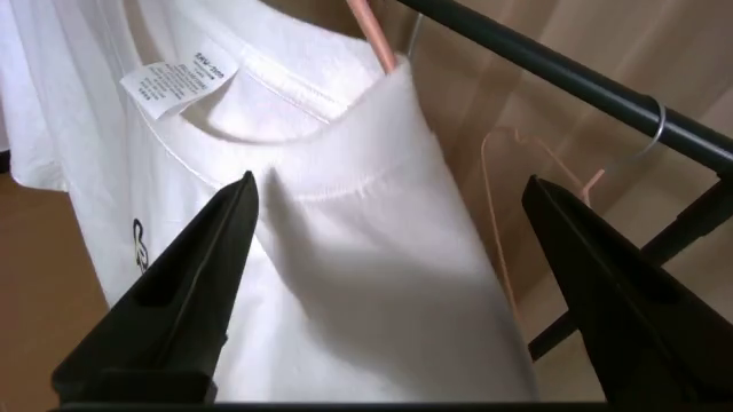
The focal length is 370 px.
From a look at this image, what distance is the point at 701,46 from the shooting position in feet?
1.26

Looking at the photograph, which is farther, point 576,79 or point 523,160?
point 523,160

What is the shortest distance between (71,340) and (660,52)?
4.803 feet

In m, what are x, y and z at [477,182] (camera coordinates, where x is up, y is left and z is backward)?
(0.041, -0.198, -0.650)

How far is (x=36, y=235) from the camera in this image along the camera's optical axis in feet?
4.07

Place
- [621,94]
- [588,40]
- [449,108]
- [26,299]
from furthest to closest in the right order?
[26,299]
[449,108]
[588,40]
[621,94]

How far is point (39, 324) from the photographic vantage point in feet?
3.51

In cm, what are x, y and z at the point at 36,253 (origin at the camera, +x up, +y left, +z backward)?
(-15.9, 108.1, -120.3)

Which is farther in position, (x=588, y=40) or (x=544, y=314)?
(x=544, y=314)

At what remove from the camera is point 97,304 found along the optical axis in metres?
1.14

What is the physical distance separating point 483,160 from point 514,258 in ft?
0.66

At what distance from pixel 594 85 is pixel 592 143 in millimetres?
259

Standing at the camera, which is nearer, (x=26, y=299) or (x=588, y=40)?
(x=588, y=40)

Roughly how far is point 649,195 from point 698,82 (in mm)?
141

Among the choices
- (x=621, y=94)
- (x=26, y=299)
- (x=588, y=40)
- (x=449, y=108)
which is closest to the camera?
(x=621, y=94)

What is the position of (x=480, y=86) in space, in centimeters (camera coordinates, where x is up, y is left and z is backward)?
(18.3, -17.8, -56.7)

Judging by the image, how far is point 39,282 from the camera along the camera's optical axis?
114.5 cm

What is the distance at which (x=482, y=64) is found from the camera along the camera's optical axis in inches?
21.83

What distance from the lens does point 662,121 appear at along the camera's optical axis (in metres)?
0.26

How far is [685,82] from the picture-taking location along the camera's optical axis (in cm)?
39.9

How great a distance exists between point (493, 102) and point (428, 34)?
0.515 feet

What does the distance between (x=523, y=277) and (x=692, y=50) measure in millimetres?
412

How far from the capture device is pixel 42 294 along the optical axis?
3.684 ft
